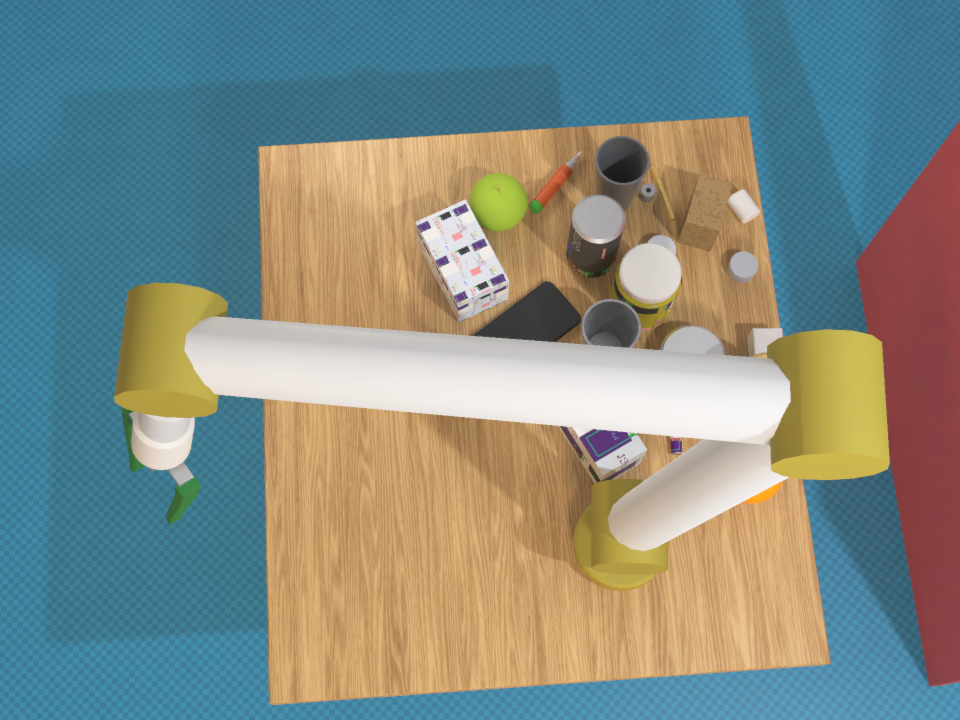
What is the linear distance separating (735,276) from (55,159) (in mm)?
1373

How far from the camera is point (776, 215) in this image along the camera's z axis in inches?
93.62

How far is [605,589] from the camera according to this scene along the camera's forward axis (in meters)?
1.563

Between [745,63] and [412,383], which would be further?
[745,63]

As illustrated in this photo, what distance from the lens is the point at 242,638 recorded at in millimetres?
2139

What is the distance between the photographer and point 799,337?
3.152 ft

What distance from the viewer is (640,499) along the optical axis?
1.325 meters

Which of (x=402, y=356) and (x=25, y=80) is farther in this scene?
(x=25, y=80)

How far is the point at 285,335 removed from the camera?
105.9cm

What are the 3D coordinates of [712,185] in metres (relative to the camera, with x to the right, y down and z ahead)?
(0.299, -0.224, 1.653)

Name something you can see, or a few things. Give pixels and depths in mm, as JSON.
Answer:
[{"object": "cup", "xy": [620, 168], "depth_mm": 1691}]

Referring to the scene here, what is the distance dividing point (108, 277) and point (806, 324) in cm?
126.5

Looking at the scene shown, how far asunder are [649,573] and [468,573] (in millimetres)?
227

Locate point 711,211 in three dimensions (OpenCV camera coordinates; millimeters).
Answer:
(295, -190, 1642)

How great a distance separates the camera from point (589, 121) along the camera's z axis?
2.437m

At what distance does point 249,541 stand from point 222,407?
245mm

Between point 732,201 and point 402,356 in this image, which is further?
point 732,201

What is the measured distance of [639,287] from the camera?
1569 millimetres
